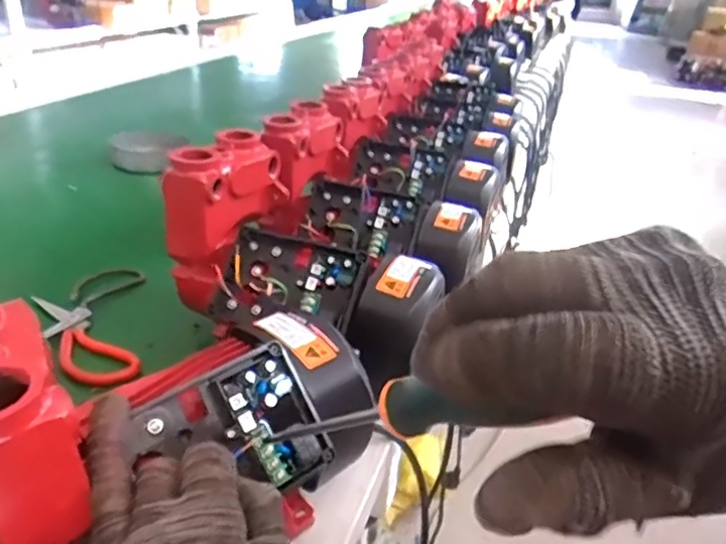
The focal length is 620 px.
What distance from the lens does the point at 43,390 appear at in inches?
10.97

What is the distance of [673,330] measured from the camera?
16.6cm

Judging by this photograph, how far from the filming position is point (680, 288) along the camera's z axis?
6.99 inches

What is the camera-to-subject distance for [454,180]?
787 mm

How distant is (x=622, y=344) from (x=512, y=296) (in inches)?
1.53

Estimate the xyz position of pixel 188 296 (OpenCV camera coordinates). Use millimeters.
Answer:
(-168, 24, 597)

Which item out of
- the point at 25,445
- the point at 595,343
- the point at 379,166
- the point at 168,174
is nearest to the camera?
the point at 595,343

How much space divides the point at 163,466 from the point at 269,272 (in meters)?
0.264

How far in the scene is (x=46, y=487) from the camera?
0.280 meters

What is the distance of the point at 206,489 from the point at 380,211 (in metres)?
0.412

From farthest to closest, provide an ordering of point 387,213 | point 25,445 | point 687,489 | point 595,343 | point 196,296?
point 387,213 > point 196,296 > point 25,445 > point 687,489 > point 595,343

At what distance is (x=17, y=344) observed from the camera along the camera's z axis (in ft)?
1.001

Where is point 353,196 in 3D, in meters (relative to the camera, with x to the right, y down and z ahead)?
(-0.011, -0.083, 0.684)

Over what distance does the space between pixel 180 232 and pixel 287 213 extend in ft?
0.556

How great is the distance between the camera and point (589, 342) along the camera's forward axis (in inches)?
6.06

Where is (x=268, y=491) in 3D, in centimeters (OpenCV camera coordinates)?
(-5.1, 11.9, 33.6)

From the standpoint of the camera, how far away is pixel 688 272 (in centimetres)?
18.0

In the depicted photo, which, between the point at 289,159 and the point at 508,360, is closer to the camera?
the point at 508,360

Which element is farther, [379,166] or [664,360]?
[379,166]

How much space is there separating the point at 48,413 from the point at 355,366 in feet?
0.676

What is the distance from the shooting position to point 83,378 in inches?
22.68

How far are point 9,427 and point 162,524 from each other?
0.262ft

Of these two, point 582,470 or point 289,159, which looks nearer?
point 582,470
